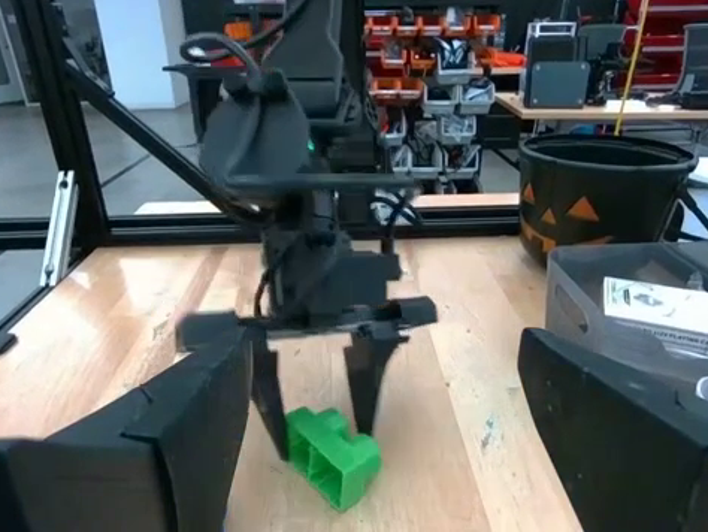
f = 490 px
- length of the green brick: 0.065 m
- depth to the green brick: 0.286 m
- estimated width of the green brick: 0.038 m
